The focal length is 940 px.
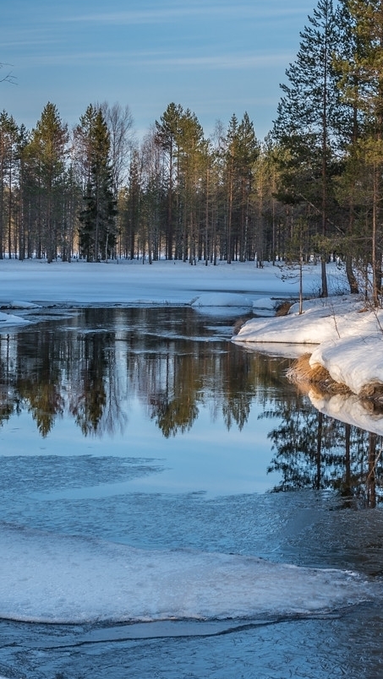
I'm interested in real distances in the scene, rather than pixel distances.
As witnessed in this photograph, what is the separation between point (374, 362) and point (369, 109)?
25.1 ft

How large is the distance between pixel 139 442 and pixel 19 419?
7.78 ft

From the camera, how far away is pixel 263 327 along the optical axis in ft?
95.6

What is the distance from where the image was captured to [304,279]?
5683 centimetres

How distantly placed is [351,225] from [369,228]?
3307 mm

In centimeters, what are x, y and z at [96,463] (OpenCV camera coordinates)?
(-109, 143, 1073)

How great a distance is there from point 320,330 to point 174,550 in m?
18.9

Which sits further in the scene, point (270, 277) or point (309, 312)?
point (270, 277)

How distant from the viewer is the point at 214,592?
6.38 meters

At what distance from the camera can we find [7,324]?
108 ft

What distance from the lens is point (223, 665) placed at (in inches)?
206

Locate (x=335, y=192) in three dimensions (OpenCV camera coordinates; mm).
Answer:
(5637, -5791, 37535)

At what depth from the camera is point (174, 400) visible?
51.6 feet

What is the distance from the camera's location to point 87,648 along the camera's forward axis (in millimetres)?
5465

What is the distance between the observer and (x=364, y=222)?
111ft

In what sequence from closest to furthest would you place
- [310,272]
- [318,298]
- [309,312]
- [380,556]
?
[380,556] < [309,312] < [318,298] < [310,272]

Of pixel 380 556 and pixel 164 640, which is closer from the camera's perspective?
pixel 164 640

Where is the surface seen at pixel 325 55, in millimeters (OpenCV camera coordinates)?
(5623, -11936, 40270)

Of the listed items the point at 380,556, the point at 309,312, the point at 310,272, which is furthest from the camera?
the point at 310,272

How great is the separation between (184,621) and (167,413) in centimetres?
860

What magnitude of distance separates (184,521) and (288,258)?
29496mm

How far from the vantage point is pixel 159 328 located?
105 ft

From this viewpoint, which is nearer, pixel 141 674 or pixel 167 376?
pixel 141 674
